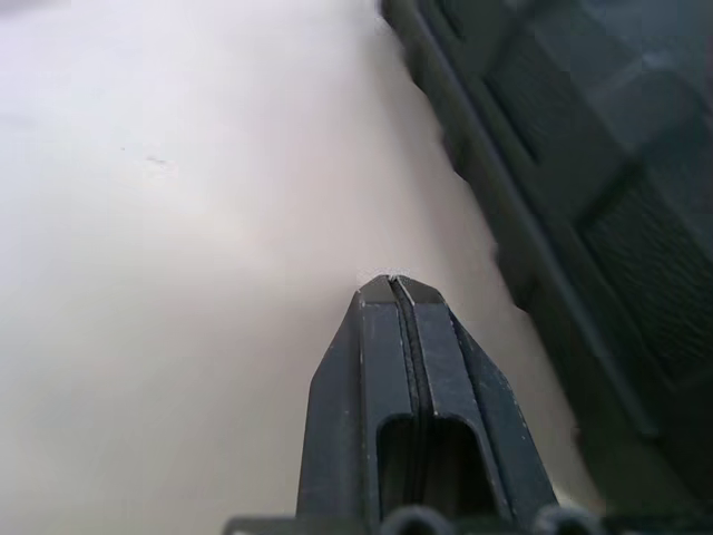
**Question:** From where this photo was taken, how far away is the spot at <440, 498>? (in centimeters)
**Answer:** 6.2 cm

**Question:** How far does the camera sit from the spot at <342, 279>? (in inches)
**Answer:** 4.2 in

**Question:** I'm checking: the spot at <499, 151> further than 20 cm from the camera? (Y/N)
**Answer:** N

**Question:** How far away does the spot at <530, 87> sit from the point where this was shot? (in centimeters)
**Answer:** 8.5 cm

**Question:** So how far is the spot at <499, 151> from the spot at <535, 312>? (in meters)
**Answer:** 0.037 m

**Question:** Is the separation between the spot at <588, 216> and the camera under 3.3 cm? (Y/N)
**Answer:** N

